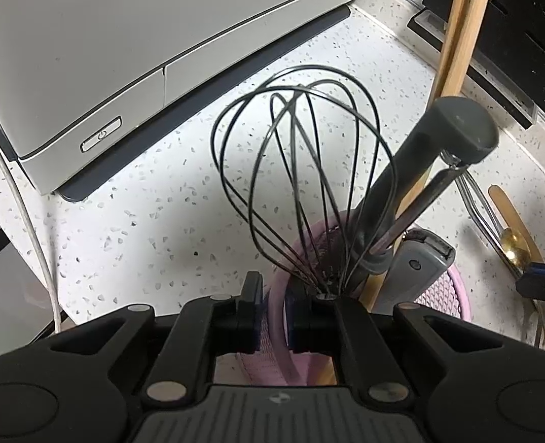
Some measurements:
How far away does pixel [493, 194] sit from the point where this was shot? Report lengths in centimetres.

31.4 centimetres

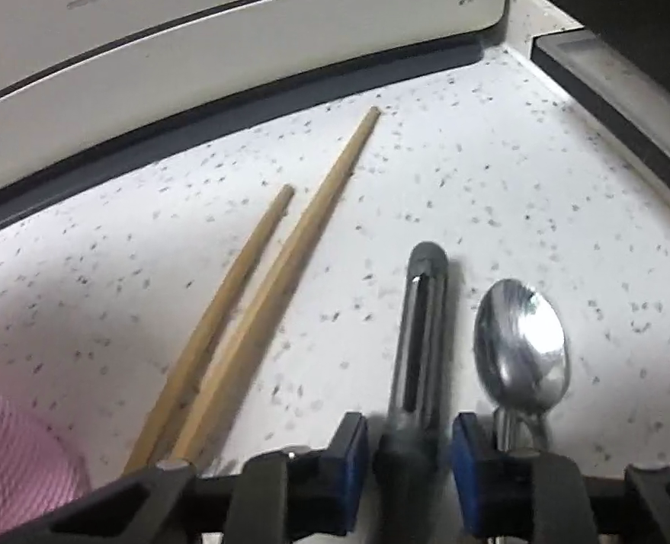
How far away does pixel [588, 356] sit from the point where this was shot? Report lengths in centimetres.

17.9 centimetres

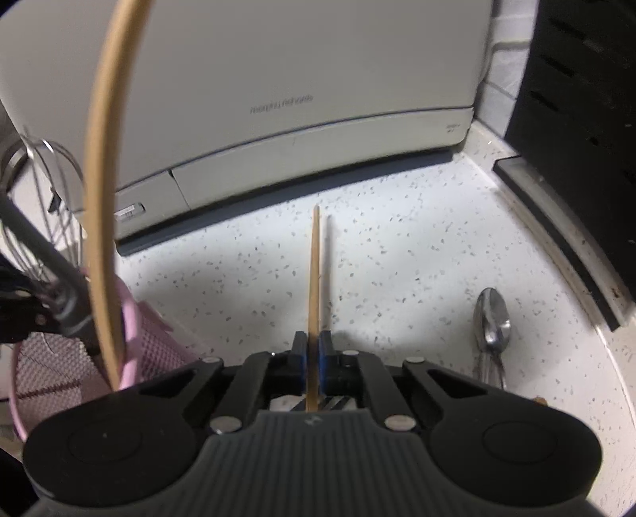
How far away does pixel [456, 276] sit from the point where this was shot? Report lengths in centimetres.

20.1 centimetres

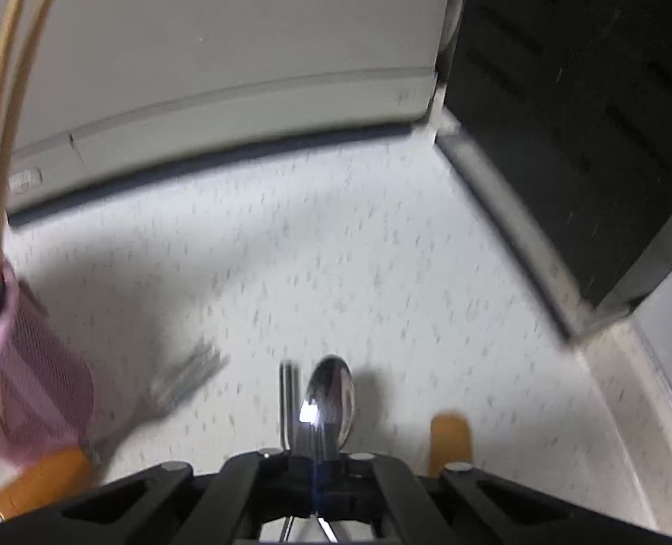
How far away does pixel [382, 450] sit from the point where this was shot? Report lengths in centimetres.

20.9 centimetres

